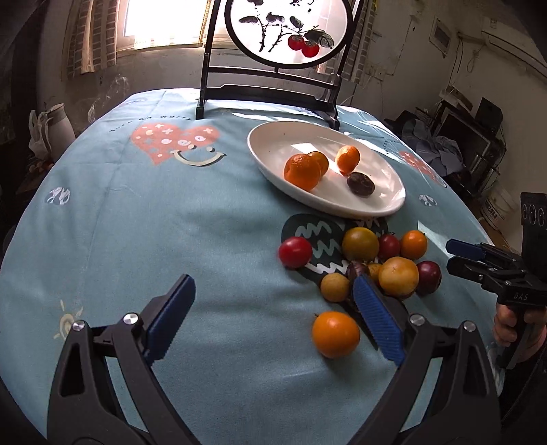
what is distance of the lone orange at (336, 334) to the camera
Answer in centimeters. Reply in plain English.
The range from the camera to the lone orange at (336, 334) is 12.3 cm.
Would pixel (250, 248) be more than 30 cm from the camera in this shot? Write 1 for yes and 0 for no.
0
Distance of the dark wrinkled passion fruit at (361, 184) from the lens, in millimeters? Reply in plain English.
The estimated depth of the dark wrinkled passion fruit at (361, 184) from the camera is 271 mm.
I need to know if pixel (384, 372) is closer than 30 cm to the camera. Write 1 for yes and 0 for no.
1
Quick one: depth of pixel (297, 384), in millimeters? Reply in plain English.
The z-distance from the camera to pixel (297, 384) is 116 mm.
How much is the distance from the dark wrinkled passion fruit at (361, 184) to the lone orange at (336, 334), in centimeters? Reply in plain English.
Straight-line distance, the dark wrinkled passion fruit at (361, 184) to the lone orange at (336, 334): 20.8 cm.
